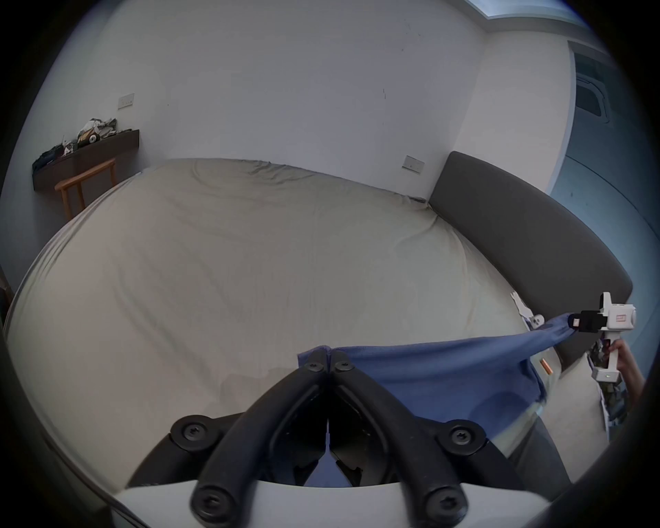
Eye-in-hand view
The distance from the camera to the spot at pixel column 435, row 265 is 630 millimetres.
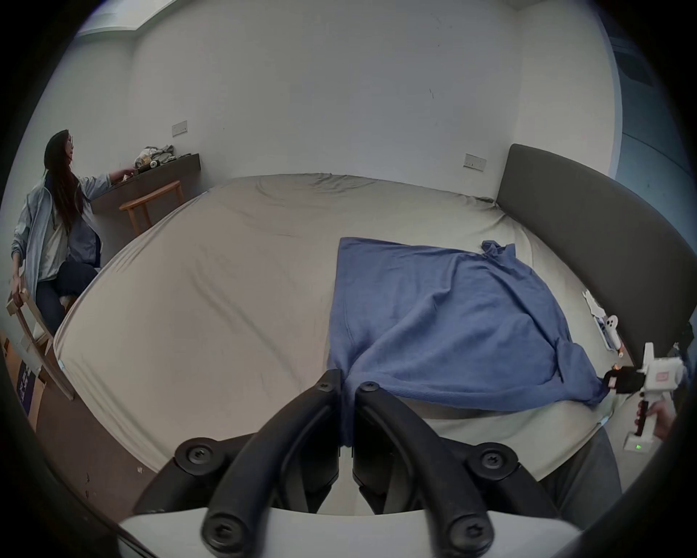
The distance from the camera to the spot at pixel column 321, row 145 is 1133 millimetres.
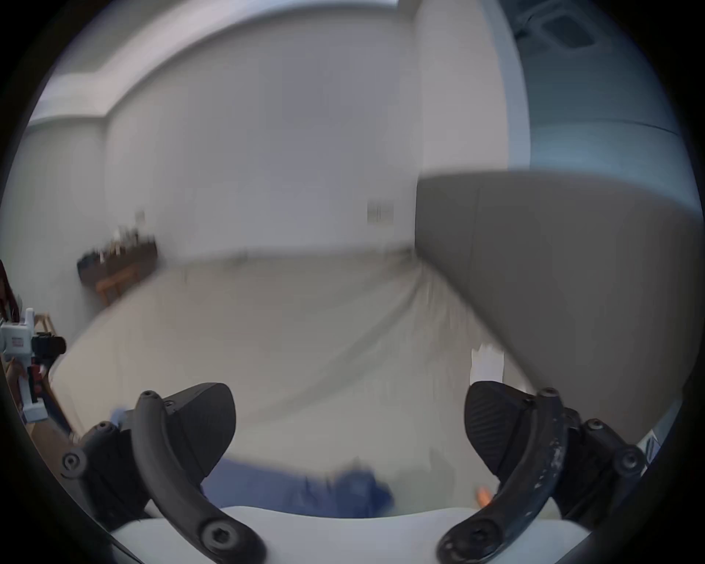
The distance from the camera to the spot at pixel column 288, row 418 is 380 millimetres.
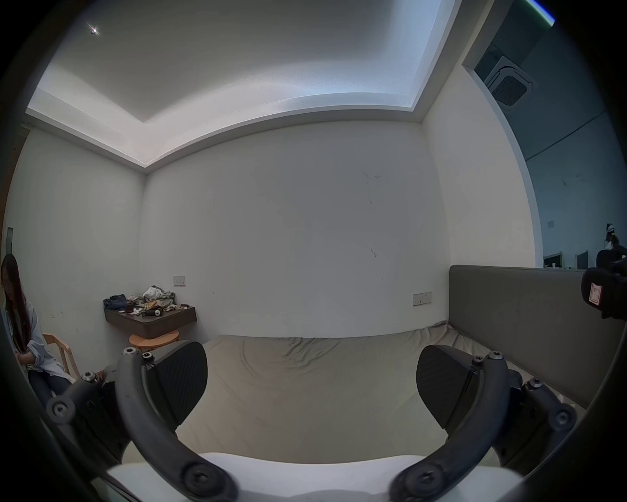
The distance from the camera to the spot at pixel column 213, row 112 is 1421 millimetres.
